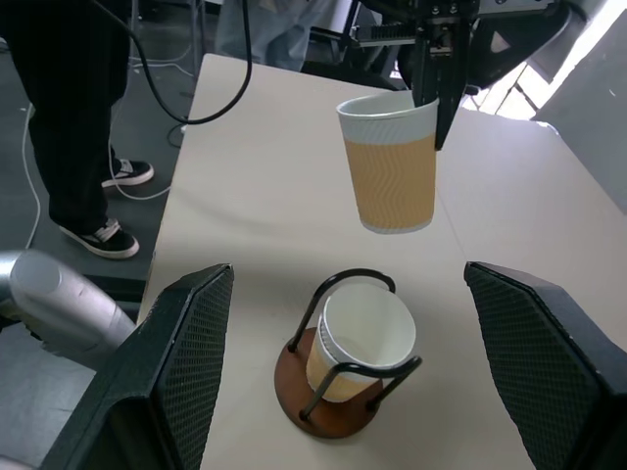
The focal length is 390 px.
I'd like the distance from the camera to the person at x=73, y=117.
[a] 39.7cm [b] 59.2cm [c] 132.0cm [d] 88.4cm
d
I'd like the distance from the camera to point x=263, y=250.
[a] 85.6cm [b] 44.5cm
b
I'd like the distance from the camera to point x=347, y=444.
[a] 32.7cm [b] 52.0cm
a
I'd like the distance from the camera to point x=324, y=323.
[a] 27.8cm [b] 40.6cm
a
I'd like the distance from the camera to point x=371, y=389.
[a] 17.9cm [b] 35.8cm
b
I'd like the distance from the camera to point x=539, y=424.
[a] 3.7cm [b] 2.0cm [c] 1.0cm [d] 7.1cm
d
